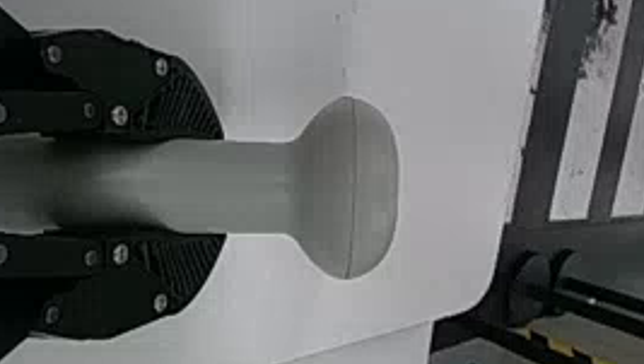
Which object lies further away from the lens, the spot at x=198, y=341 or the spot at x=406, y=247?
The spot at x=406, y=247.

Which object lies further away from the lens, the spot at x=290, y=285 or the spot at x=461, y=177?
The spot at x=461, y=177.

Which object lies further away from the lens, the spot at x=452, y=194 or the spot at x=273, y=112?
The spot at x=452, y=194.

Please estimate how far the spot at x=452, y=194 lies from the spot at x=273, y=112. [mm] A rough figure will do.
Looks like 178 mm.

